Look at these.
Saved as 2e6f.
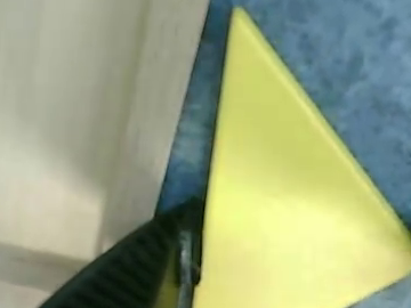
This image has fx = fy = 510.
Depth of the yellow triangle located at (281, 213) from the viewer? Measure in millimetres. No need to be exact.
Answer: Approximately 110 mm
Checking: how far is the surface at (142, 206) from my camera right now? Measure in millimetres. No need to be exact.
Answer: Approximately 110 mm
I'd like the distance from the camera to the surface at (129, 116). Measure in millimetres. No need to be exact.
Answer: Approximately 100 mm
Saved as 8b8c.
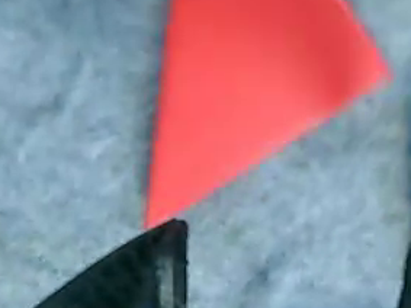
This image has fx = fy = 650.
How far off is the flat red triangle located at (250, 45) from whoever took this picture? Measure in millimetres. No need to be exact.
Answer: Approximately 142 mm
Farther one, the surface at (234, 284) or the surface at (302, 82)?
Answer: The surface at (234, 284)
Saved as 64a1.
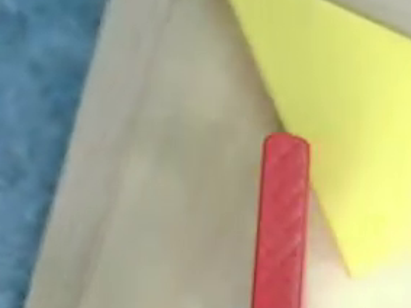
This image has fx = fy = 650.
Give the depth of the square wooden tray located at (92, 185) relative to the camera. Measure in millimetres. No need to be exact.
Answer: Approximately 137 mm
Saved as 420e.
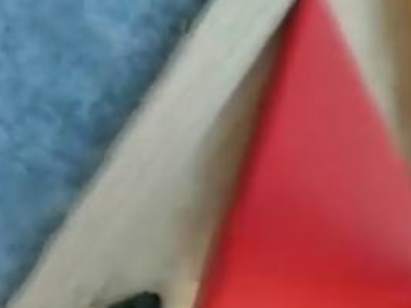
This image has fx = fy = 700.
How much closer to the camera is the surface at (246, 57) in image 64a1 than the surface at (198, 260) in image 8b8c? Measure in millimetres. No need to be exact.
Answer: 44 mm
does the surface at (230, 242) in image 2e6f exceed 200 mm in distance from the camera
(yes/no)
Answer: No
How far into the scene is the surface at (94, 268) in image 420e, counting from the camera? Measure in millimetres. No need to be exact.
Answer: Approximately 115 mm
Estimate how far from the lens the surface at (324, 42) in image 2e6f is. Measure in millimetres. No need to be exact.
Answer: Approximately 98 mm
